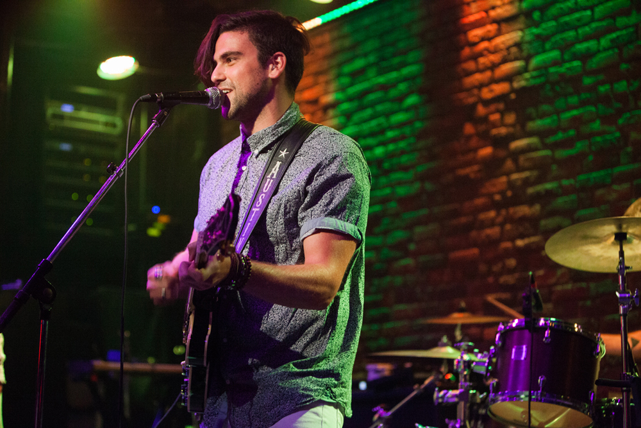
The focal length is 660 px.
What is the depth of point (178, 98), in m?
2.082
